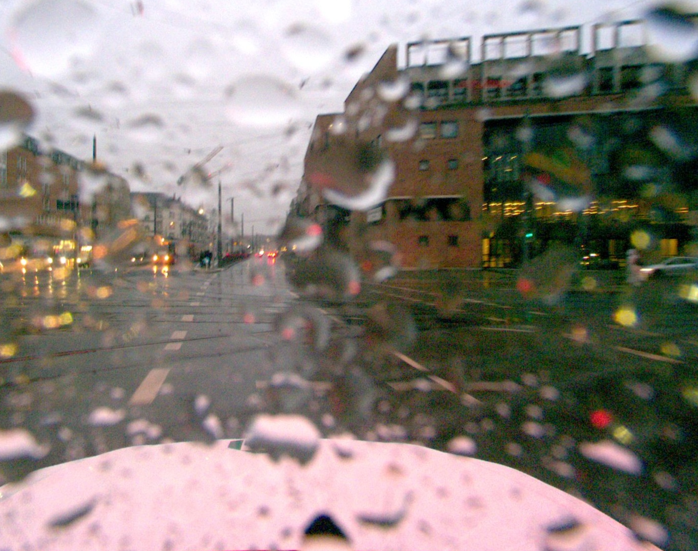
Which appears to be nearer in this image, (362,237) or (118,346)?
(118,346)

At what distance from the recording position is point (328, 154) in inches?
2750

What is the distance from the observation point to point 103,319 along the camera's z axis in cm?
1080

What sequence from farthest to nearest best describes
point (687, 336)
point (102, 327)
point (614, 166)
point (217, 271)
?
point (614, 166), point (217, 271), point (687, 336), point (102, 327)

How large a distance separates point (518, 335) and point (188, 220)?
29.9 m

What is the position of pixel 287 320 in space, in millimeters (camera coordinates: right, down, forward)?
(-1479, 1025, 11336)

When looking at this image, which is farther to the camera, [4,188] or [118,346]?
[4,188]

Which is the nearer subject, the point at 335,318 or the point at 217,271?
the point at 335,318

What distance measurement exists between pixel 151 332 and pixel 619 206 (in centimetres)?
4013

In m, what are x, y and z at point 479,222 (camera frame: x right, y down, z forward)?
(10.71, -4.58, 44.40)

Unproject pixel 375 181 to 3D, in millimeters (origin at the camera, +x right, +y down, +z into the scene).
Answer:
(2259, -9396, 50153)

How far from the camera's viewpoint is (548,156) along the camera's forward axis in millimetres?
42321

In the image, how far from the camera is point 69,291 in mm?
36409

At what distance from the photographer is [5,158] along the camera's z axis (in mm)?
60994

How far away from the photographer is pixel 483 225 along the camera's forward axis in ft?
145

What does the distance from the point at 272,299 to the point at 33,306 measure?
96.1ft

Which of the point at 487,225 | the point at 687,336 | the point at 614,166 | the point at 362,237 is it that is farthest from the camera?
the point at 362,237

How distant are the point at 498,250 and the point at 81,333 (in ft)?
131

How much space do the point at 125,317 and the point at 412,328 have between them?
6.60m

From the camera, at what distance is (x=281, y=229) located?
57.1m

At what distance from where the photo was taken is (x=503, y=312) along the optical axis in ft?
44.6

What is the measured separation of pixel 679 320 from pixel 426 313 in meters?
5.29

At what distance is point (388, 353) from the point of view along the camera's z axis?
7650 millimetres
